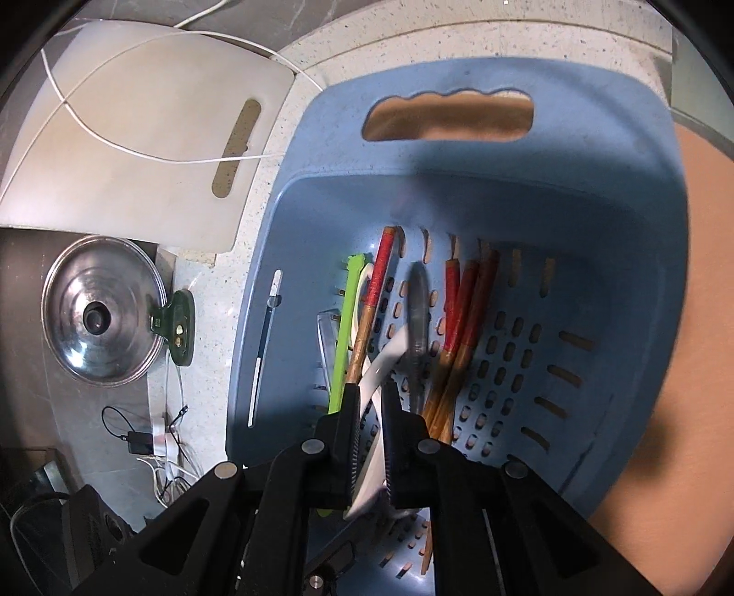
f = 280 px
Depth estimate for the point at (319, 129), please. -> 12.0 cm.
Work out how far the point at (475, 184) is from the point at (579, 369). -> 9.6 cm.
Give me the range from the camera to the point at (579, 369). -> 10.5 cm.
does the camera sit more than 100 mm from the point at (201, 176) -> Yes.
